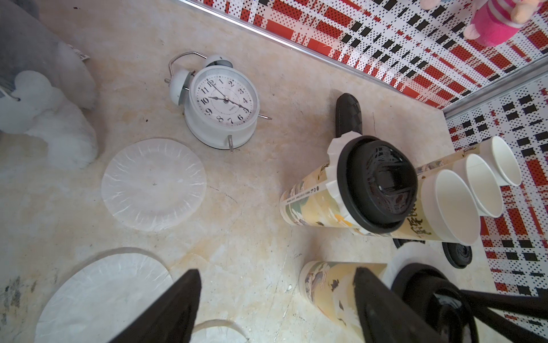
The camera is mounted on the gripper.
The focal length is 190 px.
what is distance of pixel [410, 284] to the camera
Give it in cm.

Somewhere near 15.9 cm.

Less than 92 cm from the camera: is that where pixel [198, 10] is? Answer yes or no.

Yes.

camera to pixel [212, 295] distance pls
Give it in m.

It's about 0.253 m away.

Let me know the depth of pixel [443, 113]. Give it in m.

Somewhere near 0.676 m.

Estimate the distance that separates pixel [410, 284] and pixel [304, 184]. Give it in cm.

Roughly 13.8 cm in a straight line.

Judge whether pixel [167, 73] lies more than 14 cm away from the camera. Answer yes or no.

Yes.

